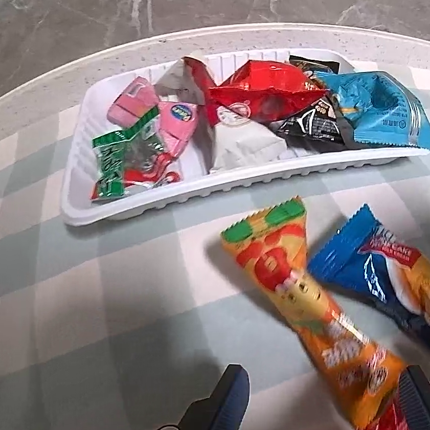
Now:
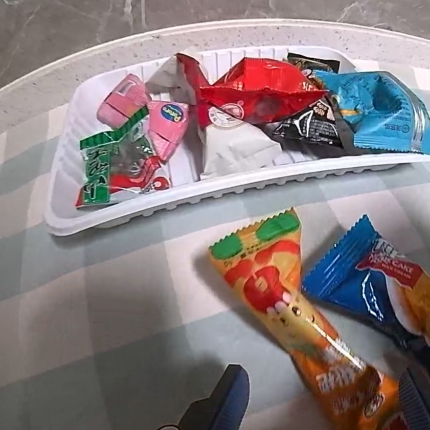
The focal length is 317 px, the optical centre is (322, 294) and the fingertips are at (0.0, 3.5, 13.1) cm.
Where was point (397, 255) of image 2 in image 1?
[396, 240]
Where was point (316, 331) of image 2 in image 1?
[321, 307]
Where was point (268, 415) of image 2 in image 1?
[276, 391]
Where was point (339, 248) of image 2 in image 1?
[341, 235]
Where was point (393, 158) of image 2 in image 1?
[391, 152]
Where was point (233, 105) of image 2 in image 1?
[240, 104]
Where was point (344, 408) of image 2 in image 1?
[349, 381]
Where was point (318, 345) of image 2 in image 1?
[324, 320]
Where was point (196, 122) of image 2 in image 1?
[205, 121]
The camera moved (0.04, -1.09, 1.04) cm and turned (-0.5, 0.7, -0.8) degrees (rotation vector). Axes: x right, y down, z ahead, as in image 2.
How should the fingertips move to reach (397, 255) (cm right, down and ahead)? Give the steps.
In image 1: (396, 240)
Lens distortion: small
With the camera's turn undone = (396, 240) rotated by (0.5, -0.7, 0.8) degrees = (393, 238)
Disparity in y = 238 - 255 = -17 px
Pixels from centre = 238 - 294 = -56 px
Depth = (focal length * move down - pixels from centre * move ahead) / disparity = (317 * (-1.09) - (-56) * 1.04) / (-17) = (-345.53 - (-58.24)) / (-17) = -287.29 / (-17) = 16.9 cm
Right of the camera = (x - centre x) * depth / focal length = (397 - 322) * 16.9 / 317 = 4.0 cm
Down from the camera = (y - centre y) * depth / focal length = (255 - 294) * 16.9 / 317 = -2.1 cm
Offset = (right, down, depth) - fingertips = (4.0, -2.1, 16.9) - (0.0, 3.5, 13.1) = (4.0, -5.6, 3.8) cm
Would the fingertips close on that exact spot? no
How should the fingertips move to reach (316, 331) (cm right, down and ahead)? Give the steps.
In image 1: (321, 307)
Lens distortion: small
With the camera's turn undone = (321, 307) rotated by (0.5, -0.7, 0.8) degrees = (317, 304)
Disparity in y = 304 - 331 = -27 px
Pixels from centre = 304 - 294 = 10 px
Depth = (focal length * move down - pixels from centre * move ahead) / disparity = (317 * (-1.09) - 10 * 1.04) / (-27) = (-345.53 - 10.4) / (-27) = -355.93 / (-27) = 13.2 cm
Right of the camera = (x - centre x) * depth / focal length = (316 - 322) * 13.2 / 317 = -0.2 cm
Down from the camera = (y - centre y) * depth / focal length = (331 - 294) * 13.2 / 317 = 1.5 cm
Offset = (right, down, depth) - fingertips = (-0.2, 1.5, 13.2) - (0.0, 3.5, 13.1) = (-0.2, -2.0, 0.1) cm
Would the fingertips close on that exact spot? maybe
